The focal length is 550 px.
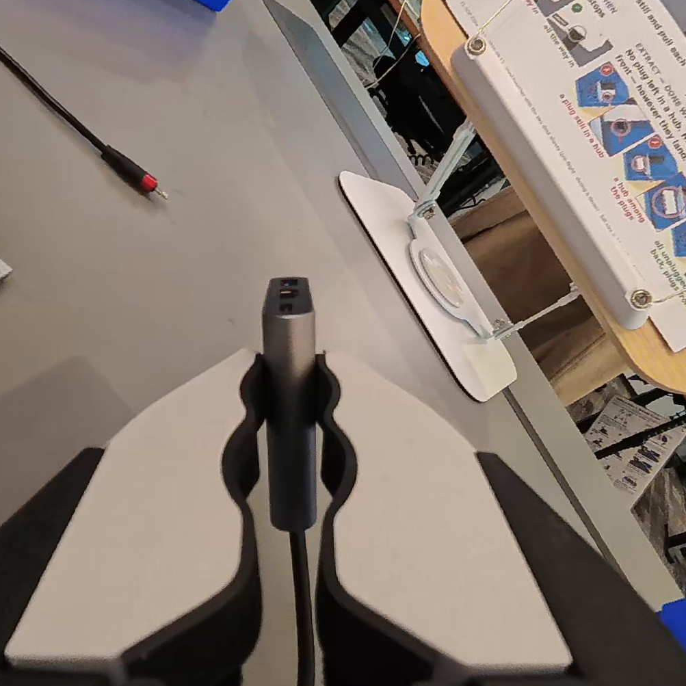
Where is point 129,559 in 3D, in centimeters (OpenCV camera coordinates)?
(-2.9, 3.0, 6.9)

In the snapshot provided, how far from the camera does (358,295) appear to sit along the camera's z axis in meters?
0.38

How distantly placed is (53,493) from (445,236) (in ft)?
2.02

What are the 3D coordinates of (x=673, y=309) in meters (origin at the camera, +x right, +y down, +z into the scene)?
(0.204, -0.017, 0.372)

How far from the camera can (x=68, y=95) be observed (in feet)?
0.83

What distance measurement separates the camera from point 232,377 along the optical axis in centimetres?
11.2

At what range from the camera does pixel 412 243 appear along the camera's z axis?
1.675 feet

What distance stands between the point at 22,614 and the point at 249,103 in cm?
41.3

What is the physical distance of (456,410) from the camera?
0.41 metres

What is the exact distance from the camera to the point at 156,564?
2.71 inches

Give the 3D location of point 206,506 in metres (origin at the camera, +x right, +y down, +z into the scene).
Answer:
(-0.021, 0.025, 0.079)

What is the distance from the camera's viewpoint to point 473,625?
0.214 ft

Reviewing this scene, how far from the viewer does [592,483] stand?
0.58 meters

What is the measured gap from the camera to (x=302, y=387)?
11.9 centimetres
